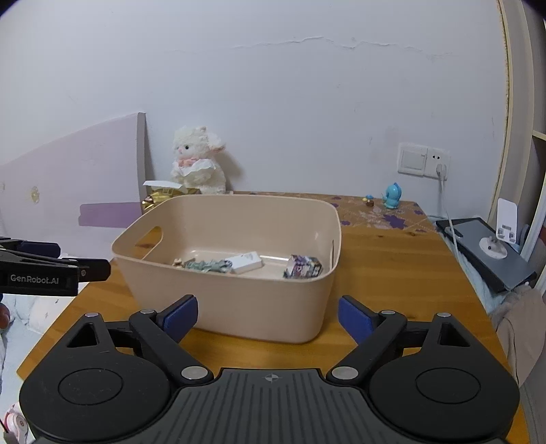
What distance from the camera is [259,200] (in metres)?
0.42

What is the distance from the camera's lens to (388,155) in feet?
2.12

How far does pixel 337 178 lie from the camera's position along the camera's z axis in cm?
71.2

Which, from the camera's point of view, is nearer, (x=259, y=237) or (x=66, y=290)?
(x=66, y=290)

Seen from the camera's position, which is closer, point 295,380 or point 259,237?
point 295,380

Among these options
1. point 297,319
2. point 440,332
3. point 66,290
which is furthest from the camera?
point 297,319

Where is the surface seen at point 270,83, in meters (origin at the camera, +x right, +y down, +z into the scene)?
(-0.007, -0.428, 0.599)

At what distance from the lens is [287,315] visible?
0.858 ft

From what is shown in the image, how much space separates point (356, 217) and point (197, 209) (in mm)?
377

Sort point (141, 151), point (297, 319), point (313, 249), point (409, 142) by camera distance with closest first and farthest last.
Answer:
point (297, 319), point (313, 249), point (409, 142), point (141, 151)

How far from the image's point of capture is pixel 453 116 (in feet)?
1.77

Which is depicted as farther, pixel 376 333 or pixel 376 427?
pixel 376 333

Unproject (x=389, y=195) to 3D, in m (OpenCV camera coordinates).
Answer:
(0.319, -0.122, 0.637)

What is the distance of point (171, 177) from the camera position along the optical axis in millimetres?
662

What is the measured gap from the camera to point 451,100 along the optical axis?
51.6cm

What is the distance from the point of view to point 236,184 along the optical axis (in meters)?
0.77

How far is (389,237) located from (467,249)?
25.8 centimetres

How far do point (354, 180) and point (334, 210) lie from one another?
0.40m

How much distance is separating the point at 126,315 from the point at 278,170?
56.2cm

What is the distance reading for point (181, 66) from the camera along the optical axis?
0.59m

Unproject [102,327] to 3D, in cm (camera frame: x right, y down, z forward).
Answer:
(-5.9, 3.0, 7.0)

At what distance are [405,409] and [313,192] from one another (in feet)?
2.41

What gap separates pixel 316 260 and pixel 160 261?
0.27m
